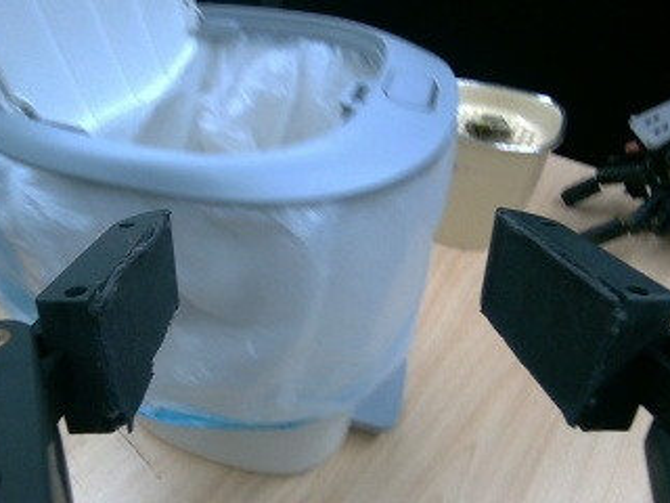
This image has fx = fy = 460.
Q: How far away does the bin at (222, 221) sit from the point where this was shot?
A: 149 mm.
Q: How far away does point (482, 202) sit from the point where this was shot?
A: 464 mm.
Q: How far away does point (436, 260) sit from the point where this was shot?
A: 494 mm.
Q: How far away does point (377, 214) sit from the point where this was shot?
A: 159 mm.
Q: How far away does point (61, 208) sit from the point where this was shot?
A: 157 mm.
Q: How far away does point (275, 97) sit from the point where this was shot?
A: 284 mm.
